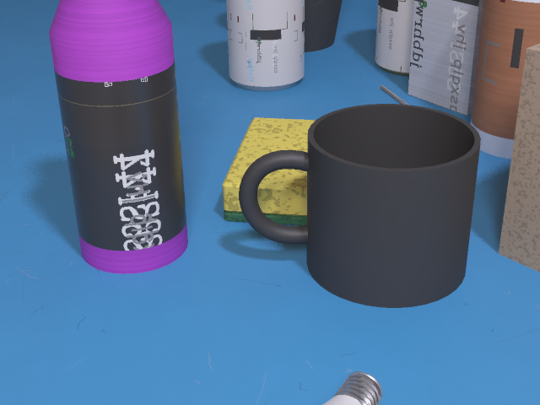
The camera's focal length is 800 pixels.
**Tell me whether the mug at pixel column 380, row 209 is closer to the camera than the point at column 260, row 66.**
Yes

**Check if the point at column 381, row 289 is closer to camera than the point at column 513, row 65.**
Yes

**The point at column 403, row 305 is how far from the camera (cm)?**
41.0 cm

**Please tell me the depth of the point at column 382, row 210 as seen from the camera. Measure in cm.**
38.5 cm

**At what distance from the camera does the point at column 474, row 224 appear (cm)?**
48.5 cm

**Compute the depth of the point at column 66, row 55 in camera coordinates. Measure in cm.**
39.1 cm

**Estimate the true distance between the mug at pixel column 380, row 209 and the point at column 474, row 224. Measure in cm.**
12.3 cm

**How far is the point at column 66, row 55 from the point at column 403, row 305 (cm)?**
21.0 cm

